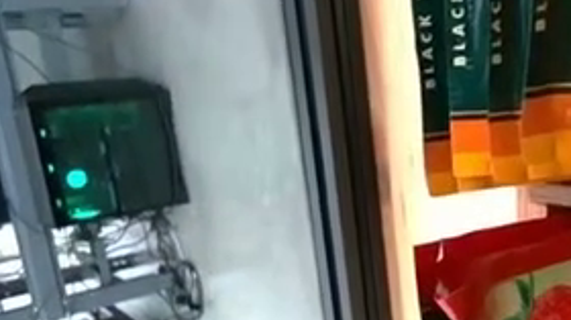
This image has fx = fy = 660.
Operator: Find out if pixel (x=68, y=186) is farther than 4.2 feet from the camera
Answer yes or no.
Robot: yes
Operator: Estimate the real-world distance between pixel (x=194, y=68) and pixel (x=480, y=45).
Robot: 7.6 feet
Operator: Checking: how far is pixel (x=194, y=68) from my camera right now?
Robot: 7.8 feet
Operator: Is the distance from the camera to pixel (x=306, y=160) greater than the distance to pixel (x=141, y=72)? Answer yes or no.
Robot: no
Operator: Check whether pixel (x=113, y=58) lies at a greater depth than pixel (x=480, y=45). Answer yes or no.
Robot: yes
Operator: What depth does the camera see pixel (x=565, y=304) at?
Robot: 0.3 feet
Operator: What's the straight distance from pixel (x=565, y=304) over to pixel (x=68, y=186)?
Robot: 8.2 feet
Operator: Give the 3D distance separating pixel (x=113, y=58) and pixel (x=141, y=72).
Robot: 1.0 feet
